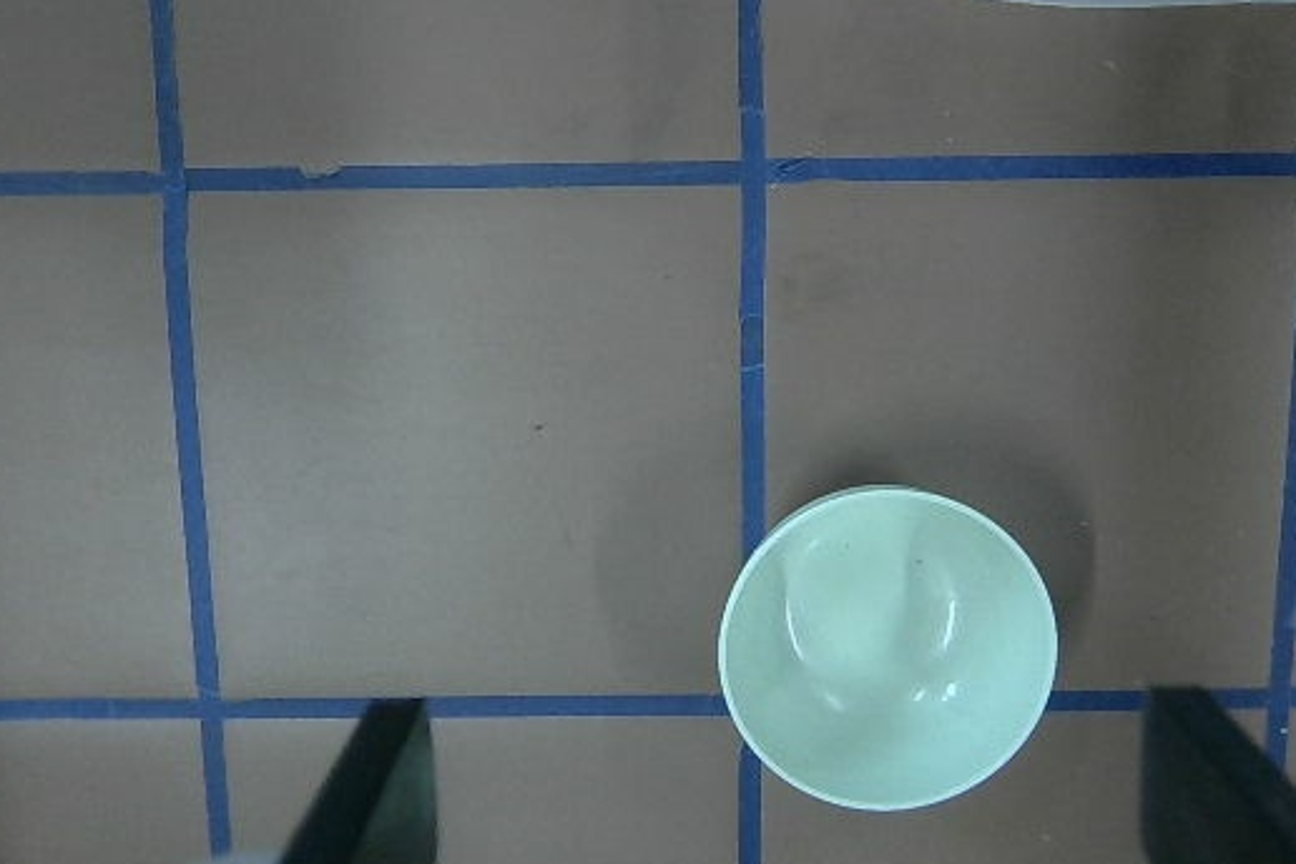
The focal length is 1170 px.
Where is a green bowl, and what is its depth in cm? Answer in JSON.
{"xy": [885, 651], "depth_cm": 51.8}
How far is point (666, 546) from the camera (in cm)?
51.7
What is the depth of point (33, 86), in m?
0.49
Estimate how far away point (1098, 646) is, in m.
0.52
